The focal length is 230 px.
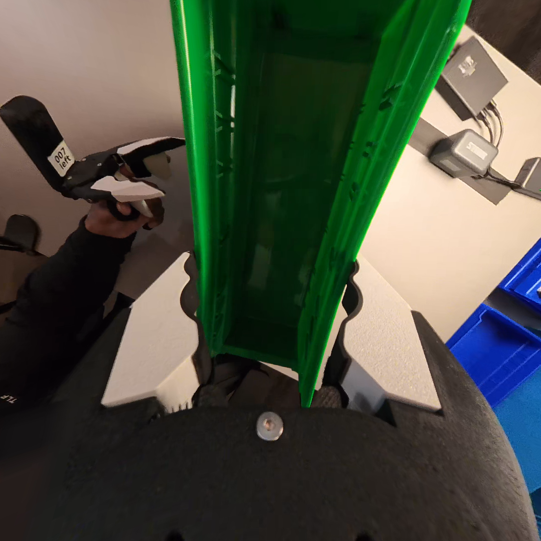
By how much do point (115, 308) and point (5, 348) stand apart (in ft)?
0.716

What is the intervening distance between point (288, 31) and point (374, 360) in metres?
0.199

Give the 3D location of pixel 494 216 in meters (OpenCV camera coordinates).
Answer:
(0.460, -0.110, 0.466)

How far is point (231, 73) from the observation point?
130 mm

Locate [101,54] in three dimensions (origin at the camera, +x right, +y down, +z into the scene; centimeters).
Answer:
(-29.8, -38.1, 40.0)

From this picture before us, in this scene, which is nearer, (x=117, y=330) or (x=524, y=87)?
(x=117, y=330)

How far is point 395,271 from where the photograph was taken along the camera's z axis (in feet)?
1.639

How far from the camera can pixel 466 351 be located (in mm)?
646

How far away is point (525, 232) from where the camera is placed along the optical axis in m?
0.474

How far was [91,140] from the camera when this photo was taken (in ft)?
1.435

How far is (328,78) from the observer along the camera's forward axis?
15.8 centimetres

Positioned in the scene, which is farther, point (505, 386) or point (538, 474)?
point (505, 386)

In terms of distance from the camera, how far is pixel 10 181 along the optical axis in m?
0.459

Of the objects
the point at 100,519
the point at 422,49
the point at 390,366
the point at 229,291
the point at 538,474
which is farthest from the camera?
the point at 538,474

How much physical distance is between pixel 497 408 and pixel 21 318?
1.121 m

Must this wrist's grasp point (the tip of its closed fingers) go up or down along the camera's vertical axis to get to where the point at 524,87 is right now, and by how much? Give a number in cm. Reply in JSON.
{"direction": "up", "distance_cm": 31.3}

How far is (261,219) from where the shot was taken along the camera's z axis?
21.3 cm

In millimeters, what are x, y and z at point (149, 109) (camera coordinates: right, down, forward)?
(-225, -300, 423)

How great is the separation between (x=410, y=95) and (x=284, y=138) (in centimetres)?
10.4

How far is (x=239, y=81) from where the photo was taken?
140 mm

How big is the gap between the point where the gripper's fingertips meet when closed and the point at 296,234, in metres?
0.070

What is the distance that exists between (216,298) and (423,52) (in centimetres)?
17.6

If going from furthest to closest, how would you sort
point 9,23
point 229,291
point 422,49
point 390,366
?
point 9,23
point 229,291
point 422,49
point 390,366

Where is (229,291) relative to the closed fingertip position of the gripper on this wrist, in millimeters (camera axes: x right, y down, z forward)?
(-37, 34, 57)

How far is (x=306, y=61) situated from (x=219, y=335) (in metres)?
0.224

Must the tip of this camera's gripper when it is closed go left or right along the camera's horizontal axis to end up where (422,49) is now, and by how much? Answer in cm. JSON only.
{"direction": "right", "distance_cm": 6.3}

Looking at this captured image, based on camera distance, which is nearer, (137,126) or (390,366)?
(390,366)
